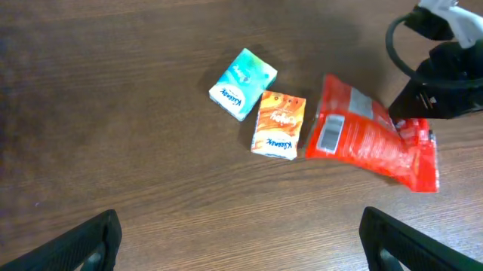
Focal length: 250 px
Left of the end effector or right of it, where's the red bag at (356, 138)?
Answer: right
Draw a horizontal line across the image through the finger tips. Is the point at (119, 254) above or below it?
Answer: Below
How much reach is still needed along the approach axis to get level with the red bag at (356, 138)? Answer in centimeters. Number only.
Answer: 18.3
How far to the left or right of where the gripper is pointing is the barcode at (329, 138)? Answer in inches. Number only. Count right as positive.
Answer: 4.0
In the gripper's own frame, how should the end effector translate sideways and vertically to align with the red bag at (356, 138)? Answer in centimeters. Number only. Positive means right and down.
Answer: 13.3, 5.5
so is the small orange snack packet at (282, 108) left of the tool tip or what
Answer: No
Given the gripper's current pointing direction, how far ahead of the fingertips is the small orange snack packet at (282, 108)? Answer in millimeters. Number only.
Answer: 206
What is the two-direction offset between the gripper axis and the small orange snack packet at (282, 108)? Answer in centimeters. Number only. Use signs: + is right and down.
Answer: 4.9, 2.6
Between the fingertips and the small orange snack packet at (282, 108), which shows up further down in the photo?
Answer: The fingertips
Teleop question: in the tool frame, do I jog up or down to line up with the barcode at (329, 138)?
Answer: down
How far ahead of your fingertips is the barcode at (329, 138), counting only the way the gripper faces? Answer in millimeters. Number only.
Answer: 186
